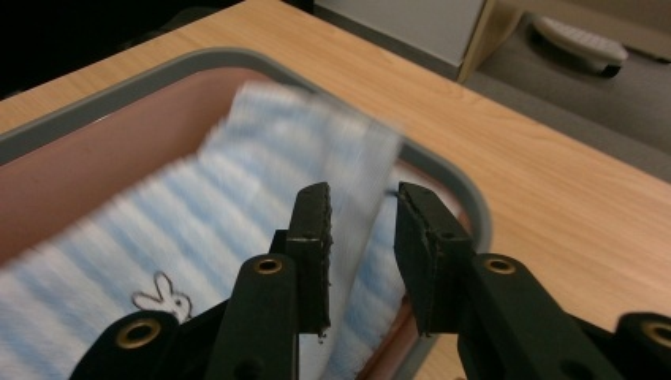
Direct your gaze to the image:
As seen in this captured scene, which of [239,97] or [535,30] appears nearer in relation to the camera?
[239,97]

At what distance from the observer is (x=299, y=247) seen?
0.076 meters

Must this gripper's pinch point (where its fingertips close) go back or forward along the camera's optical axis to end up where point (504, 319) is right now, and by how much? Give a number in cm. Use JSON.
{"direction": "back", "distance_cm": 5.8}

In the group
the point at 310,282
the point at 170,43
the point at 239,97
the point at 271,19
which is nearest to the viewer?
the point at 310,282

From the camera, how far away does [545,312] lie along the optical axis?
55 millimetres

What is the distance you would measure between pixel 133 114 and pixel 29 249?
9.1 cm

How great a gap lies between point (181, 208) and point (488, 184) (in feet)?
0.730

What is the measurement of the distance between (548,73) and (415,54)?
57.0cm

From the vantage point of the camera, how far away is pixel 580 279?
0.728ft

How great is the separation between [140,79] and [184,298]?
0.396ft

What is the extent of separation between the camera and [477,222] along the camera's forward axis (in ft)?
0.459

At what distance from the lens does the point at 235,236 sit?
0.682 feet

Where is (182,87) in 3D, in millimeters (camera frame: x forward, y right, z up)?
(204, -91, 61)

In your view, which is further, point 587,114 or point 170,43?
point 587,114

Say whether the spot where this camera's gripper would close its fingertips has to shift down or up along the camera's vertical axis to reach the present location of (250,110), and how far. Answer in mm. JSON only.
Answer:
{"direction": "up", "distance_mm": 56}

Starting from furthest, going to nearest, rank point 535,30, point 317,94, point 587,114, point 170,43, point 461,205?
1. point 535,30
2. point 587,114
3. point 170,43
4. point 317,94
5. point 461,205

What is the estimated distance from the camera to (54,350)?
0.163 m

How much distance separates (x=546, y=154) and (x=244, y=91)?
25.2 centimetres

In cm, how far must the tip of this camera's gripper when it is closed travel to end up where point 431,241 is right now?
3.7

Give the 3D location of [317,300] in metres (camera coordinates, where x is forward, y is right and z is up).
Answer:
(0.078, -0.004, -0.025)

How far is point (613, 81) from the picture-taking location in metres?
1.390

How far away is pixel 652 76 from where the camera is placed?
1.426 metres

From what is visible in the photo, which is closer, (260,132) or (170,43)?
(260,132)

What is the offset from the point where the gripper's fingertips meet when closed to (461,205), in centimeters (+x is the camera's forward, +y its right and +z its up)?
(3.7, 4.6, 0.0)

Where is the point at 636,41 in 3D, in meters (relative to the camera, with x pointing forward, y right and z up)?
(0.950, 0.839, 0.410)

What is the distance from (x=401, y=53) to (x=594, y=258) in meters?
1.268

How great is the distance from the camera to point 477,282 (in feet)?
0.216
